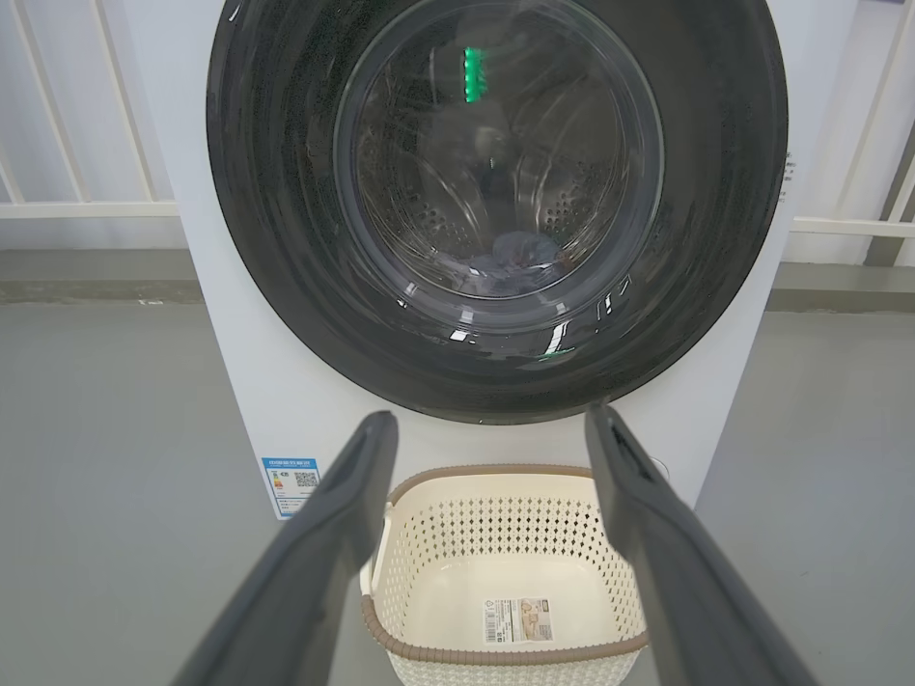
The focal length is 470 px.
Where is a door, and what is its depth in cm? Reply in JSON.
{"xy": [275, 193], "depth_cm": 40.1}
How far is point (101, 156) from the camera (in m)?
1.055
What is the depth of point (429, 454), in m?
0.577
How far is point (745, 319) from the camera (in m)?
0.504
